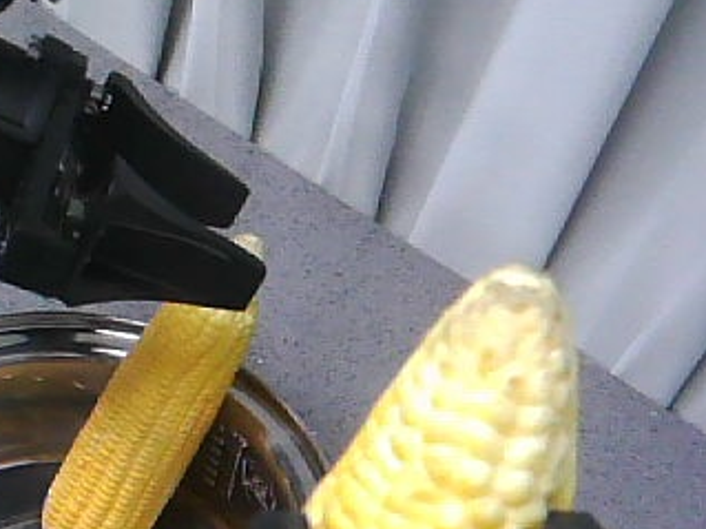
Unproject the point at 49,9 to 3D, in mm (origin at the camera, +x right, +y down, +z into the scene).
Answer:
(-241, -203, 911)

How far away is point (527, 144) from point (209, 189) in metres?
0.283

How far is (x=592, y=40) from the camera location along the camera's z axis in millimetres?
635

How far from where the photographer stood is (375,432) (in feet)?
0.389

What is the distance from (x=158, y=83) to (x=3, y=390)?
16.09 inches

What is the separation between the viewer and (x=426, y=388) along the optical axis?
0.114 meters

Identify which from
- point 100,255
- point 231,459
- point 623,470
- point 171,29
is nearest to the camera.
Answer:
point 100,255

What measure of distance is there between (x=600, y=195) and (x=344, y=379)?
205 mm

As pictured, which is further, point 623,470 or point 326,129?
point 326,129

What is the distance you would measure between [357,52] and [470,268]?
0.571 ft

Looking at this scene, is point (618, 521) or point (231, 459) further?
point (618, 521)

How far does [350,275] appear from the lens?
77.1cm

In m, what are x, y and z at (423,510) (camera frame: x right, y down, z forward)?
(0.007, 0.025, 0.110)

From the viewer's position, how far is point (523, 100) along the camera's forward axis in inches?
26.97

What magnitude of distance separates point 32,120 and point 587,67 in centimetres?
36.1

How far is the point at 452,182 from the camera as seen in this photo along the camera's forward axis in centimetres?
75.7

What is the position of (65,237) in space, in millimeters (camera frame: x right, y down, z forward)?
(-101, -9, 394)

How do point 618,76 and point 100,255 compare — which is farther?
point 618,76

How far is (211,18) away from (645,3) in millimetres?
323

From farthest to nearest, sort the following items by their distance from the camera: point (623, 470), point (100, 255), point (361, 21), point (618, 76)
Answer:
point (361, 21) → point (623, 470) → point (618, 76) → point (100, 255)

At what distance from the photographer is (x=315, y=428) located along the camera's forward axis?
2.196 feet

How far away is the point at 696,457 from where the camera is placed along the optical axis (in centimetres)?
72.0

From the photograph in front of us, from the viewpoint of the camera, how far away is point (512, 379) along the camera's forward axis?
11.0 cm
